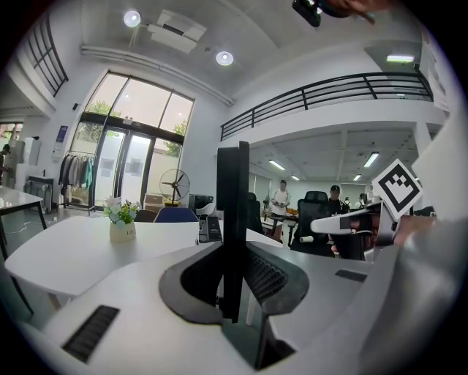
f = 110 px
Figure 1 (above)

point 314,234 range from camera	1.22 m
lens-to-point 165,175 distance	2.43 m
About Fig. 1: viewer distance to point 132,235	0.38 m
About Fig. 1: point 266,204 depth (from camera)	5.90 m
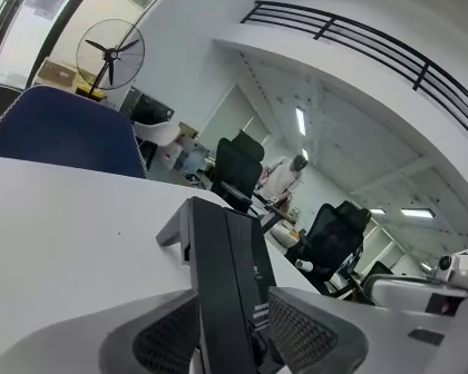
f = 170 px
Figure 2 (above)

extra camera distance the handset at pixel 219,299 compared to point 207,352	0.03 m
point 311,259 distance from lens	1.29 m
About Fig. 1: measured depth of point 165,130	3.08 m
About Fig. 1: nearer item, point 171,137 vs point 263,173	Point 171,137
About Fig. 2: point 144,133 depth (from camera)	1.33 m
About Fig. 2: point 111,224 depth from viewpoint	0.19 m
